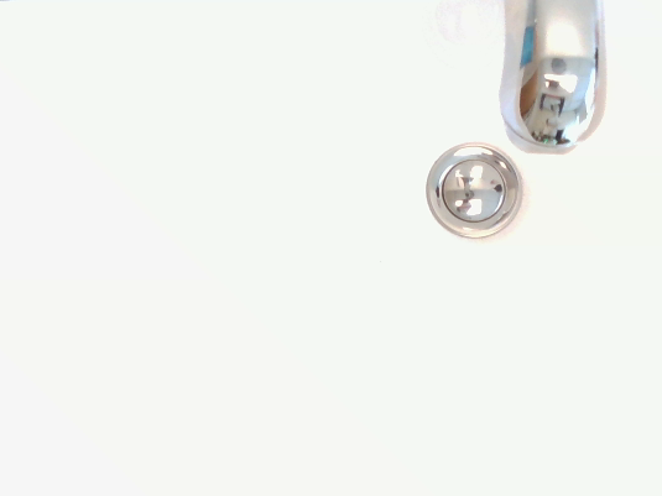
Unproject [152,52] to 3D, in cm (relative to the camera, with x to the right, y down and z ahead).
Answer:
(-10.6, -11.7, 45.5)

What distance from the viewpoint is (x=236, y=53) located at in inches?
17.78

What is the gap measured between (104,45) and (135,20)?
2.4cm

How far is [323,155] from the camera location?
44.8 centimetres

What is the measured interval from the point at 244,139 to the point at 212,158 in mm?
23

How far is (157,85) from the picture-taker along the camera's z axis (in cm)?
45.4

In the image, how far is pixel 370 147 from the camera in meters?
0.45

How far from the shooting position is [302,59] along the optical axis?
0.45 meters

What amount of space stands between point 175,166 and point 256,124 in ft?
0.18

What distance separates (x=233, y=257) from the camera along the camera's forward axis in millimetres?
451

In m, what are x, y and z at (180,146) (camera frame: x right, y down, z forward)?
(-0.090, -0.061, 0.453)

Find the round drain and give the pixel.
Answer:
(474, 189)

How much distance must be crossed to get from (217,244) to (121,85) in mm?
111

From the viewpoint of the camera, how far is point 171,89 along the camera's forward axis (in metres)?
0.45

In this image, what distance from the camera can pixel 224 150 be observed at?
0.45 metres
